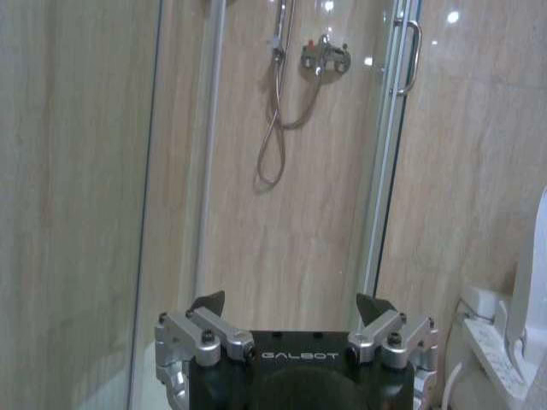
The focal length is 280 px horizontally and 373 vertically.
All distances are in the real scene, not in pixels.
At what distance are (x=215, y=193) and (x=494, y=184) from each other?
3.720ft

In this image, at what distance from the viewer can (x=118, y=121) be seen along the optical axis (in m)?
0.827

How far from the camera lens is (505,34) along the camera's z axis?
106.3cm

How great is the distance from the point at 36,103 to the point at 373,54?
43.15 inches

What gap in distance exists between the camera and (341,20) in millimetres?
1154

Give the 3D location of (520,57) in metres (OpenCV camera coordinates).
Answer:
(0.906, -0.418, 1.058)

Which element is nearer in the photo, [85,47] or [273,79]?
[85,47]

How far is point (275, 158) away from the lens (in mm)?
1212

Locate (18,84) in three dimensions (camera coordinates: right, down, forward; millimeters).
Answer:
(-513, -177, 545)

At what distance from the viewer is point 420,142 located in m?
1.123

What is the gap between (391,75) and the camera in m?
0.776

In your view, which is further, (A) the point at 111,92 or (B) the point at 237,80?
(B) the point at 237,80

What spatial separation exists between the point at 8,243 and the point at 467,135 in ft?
4.644

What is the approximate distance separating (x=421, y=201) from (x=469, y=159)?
0.699 feet

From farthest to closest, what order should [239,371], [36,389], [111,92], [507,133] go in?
1. [507,133]
2. [111,92]
3. [36,389]
4. [239,371]

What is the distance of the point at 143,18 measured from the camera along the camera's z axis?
2.864ft

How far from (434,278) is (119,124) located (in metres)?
1.219

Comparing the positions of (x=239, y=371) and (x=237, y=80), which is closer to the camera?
(x=239, y=371)

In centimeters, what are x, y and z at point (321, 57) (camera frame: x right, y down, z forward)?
(16.8, -44.4, 111.5)

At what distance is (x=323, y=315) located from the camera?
1.199 metres

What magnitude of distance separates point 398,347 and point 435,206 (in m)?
1.131

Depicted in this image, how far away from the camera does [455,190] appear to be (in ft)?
3.639

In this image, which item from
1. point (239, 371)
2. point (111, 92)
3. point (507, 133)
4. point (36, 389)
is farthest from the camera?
point (507, 133)
